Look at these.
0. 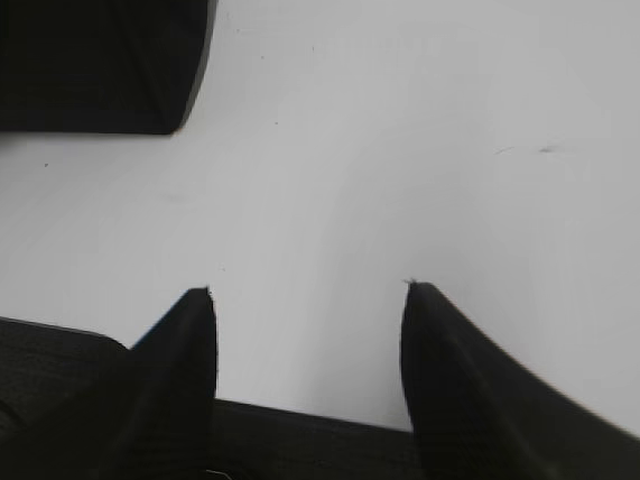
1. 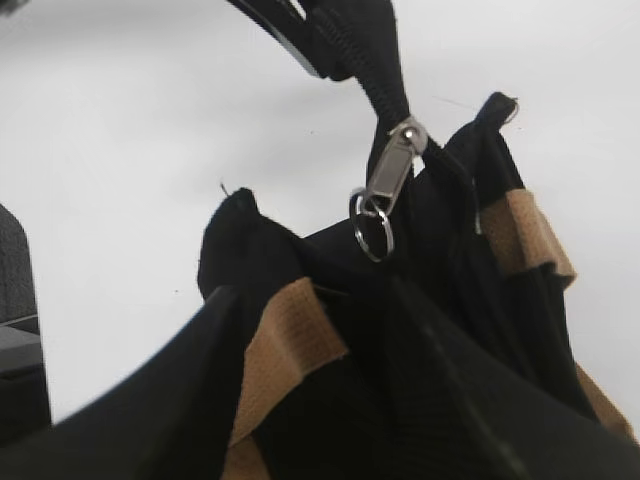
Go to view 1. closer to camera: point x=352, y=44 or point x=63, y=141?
point x=352, y=44

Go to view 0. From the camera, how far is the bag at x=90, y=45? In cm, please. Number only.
29.5

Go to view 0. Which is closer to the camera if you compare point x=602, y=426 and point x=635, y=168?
point x=602, y=426

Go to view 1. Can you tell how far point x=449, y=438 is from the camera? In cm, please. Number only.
7.6

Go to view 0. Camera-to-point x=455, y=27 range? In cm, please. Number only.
38.0

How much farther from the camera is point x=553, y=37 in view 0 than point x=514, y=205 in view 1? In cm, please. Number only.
20.5

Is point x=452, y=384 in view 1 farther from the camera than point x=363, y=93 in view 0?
nope

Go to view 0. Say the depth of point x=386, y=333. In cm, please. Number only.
31.2

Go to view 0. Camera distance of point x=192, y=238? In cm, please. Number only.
33.3

